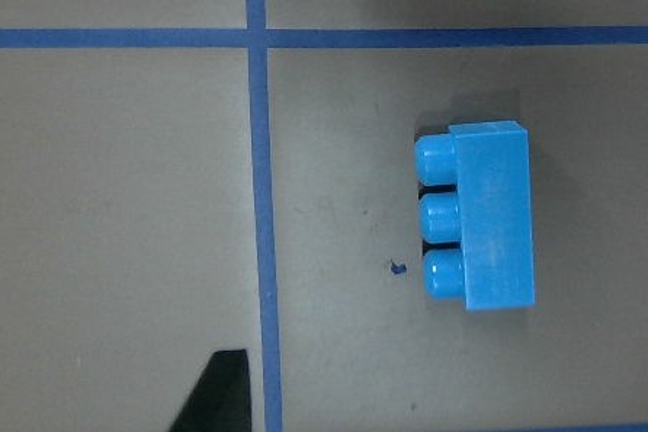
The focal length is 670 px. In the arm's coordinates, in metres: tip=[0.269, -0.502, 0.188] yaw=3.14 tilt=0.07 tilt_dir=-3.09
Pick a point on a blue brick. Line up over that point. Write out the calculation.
Blue brick: pixel (480, 159)
Spot straight below the gripper: (406, 182)
Error right in the image ≈ 0.036 m
Error up in the image ≈ 0.018 m
Image right, in the arm's axes = (cos(yaw), sin(yaw)) = (cos(3.14), sin(3.14)) = (-1.000, 0.002)
Image up, in the arm's axes = (-sin(yaw), cos(yaw)) = (-0.002, -1.000)
Move = error right * image right + error up * image up = 0.036 * (-1.000, 0.002) + 0.018 * (-0.002, -1.000) = (-0.036, -0.018) m
Goal = tip + move = (0.269, -0.502) + (-0.036, -0.018) = (0.233, -0.520) m
Length of the move = sqrt((-0.036)^2 + (-0.018)^2) = 0.040 m
Already lined up (within 0.02 m)? 0.040 >= 0.02, so no
